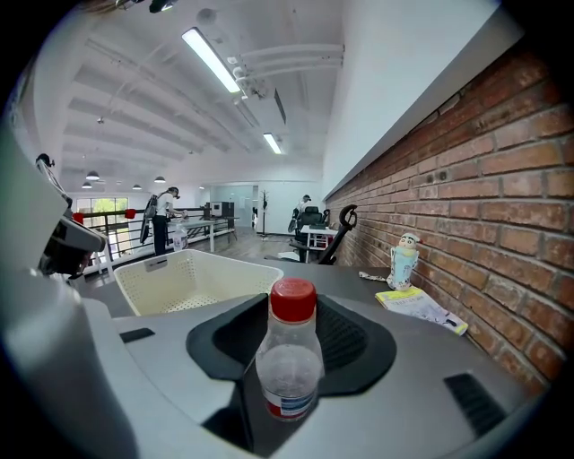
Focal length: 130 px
* **pixel (165, 180) distance from viewpoint:** 14.8ft.
* **range to pixel (291, 163):** 15.9ft.
* **pixel (256, 198) vs pixel (354, 222) farther:** Pixel (256, 198).
